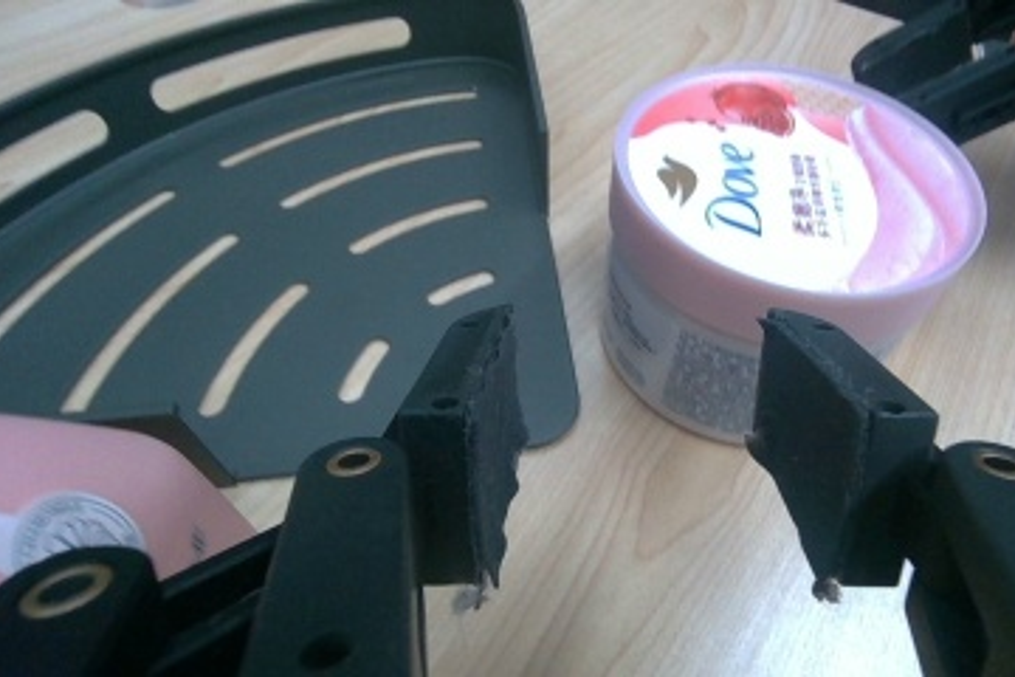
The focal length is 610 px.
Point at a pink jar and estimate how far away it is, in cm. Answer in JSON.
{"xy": [796, 204], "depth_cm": 15.0}
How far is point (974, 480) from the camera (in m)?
0.07
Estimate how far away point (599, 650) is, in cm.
15.1
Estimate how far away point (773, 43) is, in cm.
34.7
